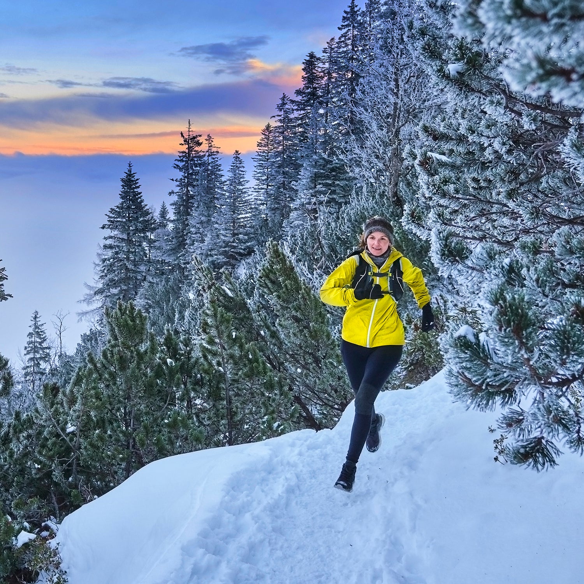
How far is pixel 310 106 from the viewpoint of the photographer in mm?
40094

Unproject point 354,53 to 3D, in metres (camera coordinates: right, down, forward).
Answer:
(5.54, -21.10, 38.09)

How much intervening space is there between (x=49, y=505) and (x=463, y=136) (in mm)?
7501

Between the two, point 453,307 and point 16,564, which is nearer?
point 16,564

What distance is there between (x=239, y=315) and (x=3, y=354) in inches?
157

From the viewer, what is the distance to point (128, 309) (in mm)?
6910

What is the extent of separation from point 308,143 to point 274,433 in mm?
31736

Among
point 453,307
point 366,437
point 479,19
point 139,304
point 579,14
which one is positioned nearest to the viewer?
point 579,14

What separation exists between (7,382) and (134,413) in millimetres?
2079

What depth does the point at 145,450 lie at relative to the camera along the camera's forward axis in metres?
6.00

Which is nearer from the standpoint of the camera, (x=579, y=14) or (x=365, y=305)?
(x=579, y=14)

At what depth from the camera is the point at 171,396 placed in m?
6.87

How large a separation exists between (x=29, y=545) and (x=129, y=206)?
31926 mm

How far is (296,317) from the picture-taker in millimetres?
7770

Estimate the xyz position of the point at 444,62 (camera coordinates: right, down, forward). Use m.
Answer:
(1.10, -1.65, 3.09)

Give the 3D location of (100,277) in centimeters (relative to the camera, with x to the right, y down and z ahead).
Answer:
(-1444, -110, 3238)

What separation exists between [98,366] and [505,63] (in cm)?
673

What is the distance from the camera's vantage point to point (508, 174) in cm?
370

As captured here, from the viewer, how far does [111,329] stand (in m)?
6.73

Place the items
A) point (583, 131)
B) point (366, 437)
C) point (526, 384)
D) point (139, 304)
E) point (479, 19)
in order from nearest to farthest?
1. point (479, 19)
2. point (526, 384)
3. point (583, 131)
4. point (366, 437)
5. point (139, 304)

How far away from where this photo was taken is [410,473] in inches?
154

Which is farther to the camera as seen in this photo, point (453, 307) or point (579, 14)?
point (453, 307)

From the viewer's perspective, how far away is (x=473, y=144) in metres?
3.84
